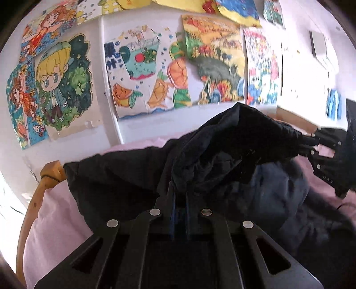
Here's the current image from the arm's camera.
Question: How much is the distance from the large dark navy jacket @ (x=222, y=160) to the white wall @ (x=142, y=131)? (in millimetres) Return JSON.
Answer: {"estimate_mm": 373}

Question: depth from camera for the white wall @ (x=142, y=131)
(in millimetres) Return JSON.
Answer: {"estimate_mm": 468}

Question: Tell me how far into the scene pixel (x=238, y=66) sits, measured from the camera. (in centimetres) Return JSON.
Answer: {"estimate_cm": 45.2}

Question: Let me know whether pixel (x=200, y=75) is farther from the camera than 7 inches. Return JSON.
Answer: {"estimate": true}

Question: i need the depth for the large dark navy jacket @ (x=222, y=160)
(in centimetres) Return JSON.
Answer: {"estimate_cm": 14.9}

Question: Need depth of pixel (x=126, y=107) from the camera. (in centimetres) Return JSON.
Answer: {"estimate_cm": 40.3}

